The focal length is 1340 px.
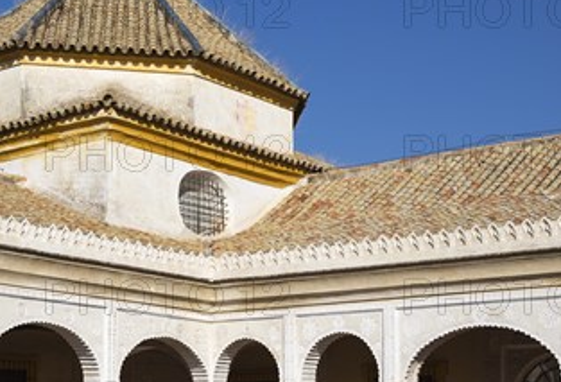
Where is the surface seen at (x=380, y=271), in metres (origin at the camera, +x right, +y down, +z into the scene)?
(1.14, 0.92, 15.38)

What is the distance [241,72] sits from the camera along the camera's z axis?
1957 centimetres

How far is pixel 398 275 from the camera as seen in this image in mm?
15259

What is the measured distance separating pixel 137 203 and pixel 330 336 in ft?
11.4

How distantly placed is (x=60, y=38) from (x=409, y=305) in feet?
21.6

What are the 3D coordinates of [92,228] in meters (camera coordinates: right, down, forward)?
(-2.22, 0.44, 15.78)

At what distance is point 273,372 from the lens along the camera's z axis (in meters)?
18.7

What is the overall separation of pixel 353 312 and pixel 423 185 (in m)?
2.91

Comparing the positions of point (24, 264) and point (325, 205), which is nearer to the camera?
point (24, 264)

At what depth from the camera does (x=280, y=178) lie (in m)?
20.2

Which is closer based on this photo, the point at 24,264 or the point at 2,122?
the point at 24,264

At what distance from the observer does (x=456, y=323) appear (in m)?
14.8

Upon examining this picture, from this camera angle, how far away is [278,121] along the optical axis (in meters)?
20.7

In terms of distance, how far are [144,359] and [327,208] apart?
324cm

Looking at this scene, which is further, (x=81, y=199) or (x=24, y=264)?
(x=81, y=199)

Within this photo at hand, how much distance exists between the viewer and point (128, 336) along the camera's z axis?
15.7 meters

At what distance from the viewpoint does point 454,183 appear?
17590mm

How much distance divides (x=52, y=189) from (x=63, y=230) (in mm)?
3021

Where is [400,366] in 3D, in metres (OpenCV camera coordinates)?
(1.35, 1.98, 15.17)

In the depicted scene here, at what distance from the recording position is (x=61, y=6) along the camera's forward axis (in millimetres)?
19573

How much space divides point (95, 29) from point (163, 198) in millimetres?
2760
